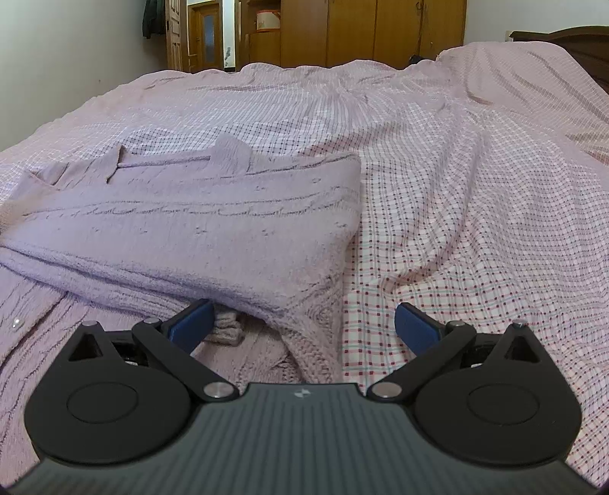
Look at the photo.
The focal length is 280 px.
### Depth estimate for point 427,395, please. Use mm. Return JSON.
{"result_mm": 54}

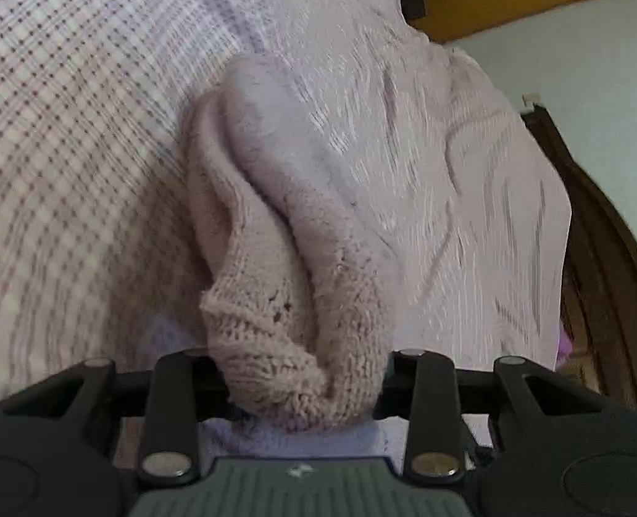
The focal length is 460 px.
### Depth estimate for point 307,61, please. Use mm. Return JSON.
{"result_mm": 425}

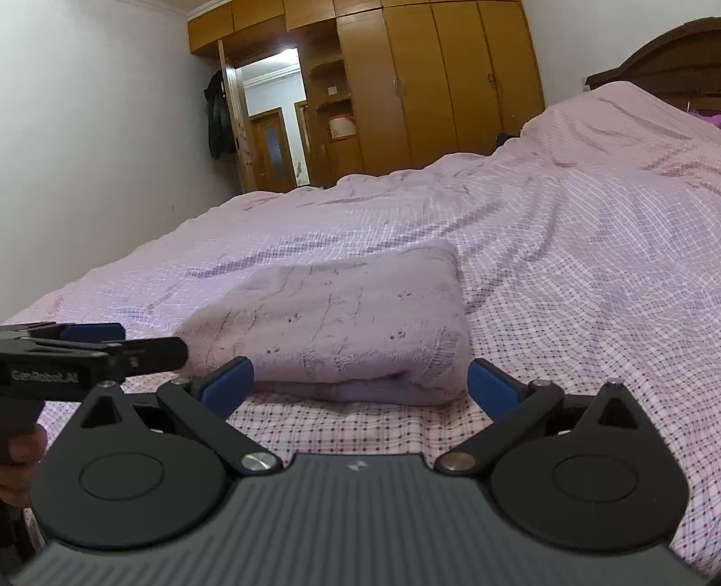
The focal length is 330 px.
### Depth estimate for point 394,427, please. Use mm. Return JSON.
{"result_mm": 163}

